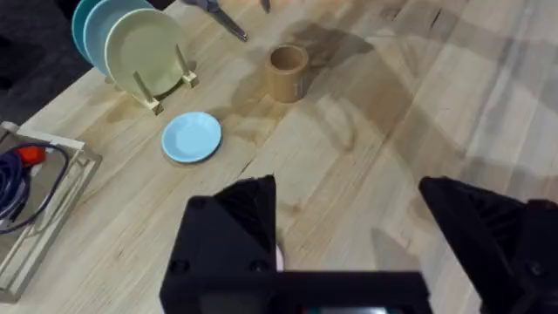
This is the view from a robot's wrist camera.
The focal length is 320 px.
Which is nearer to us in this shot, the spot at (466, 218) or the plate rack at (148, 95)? Looks like the spot at (466, 218).
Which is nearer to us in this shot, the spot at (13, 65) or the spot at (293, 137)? Looks like the spot at (293, 137).
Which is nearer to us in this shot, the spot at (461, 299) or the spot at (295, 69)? Looks like the spot at (461, 299).
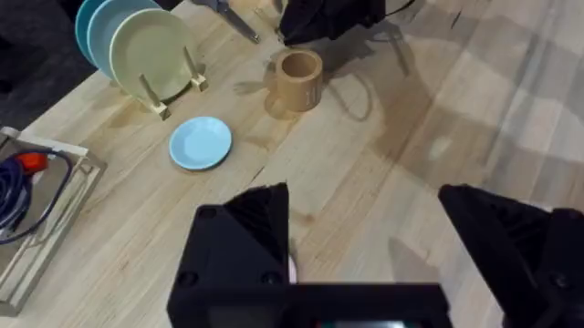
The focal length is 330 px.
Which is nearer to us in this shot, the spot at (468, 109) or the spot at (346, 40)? Looks like the spot at (468, 109).
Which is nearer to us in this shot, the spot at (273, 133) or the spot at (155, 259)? Looks like the spot at (155, 259).
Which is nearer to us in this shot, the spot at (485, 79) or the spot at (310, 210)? Looks like the spot at (310, 210).
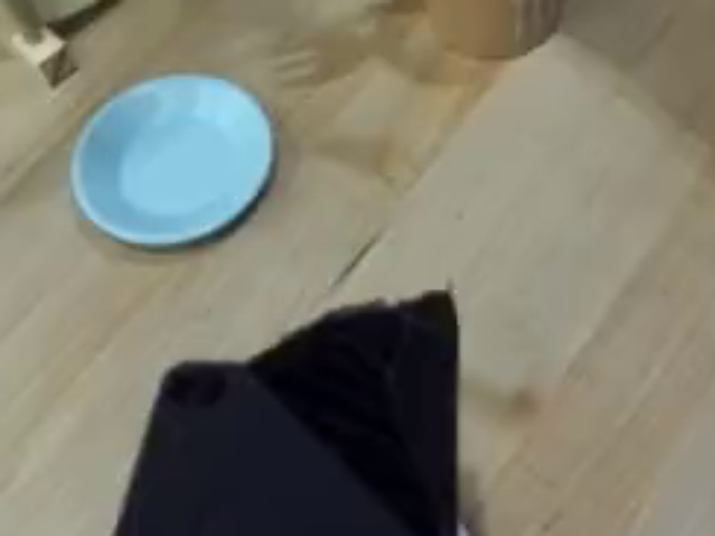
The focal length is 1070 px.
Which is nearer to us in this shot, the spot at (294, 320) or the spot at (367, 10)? Looks like the spot at (294, 320).
